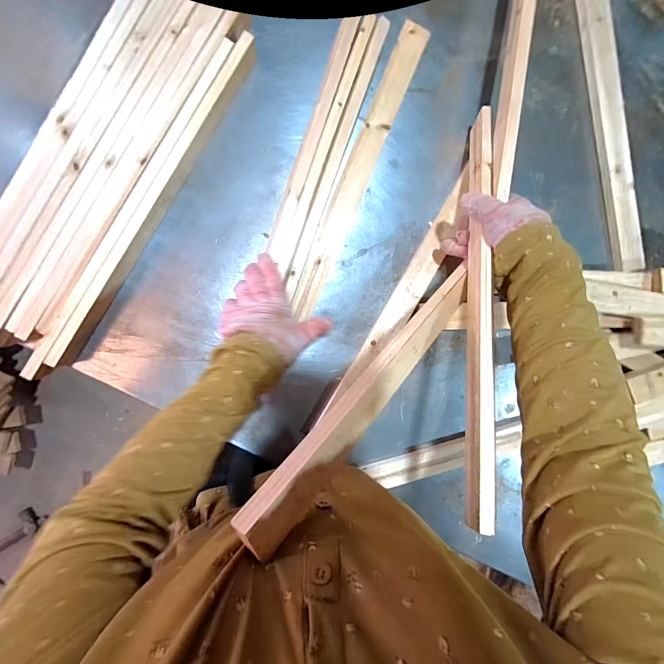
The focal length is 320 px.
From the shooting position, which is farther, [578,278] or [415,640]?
[578,278]

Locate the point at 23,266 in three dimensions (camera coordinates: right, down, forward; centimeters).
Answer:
(-38.1, -8.0, 40.0)

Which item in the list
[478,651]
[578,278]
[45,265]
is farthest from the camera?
[45,265]

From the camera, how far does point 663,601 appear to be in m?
0.175

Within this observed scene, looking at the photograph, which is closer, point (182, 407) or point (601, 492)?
point (601, 492)

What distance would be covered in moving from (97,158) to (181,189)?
0.096 m

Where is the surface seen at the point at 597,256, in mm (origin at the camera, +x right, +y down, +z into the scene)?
(435, -123, 531)

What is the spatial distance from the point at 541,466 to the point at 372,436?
257 millimetres

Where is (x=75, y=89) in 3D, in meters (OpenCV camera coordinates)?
(-0.306, -0.289, 0.387)

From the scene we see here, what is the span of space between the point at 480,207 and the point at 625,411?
0.245 meters

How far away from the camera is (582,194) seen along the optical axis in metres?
0.527

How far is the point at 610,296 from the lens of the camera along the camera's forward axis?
0.476m

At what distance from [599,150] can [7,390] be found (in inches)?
59.80

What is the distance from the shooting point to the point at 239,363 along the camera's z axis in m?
0.349

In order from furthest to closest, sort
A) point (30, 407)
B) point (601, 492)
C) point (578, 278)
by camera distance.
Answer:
point (30, 407) > point (578, 278) > point (601, 492)

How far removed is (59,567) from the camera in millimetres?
212

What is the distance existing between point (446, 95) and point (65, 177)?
1.740 feet

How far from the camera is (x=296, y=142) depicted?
46.4 cm

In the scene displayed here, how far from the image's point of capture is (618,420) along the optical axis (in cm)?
25.5

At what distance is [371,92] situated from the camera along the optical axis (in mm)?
464

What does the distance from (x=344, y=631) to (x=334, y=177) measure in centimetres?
46.5

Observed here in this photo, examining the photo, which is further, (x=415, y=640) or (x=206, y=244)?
(x=206, y=244)

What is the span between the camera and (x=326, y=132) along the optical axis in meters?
0.430
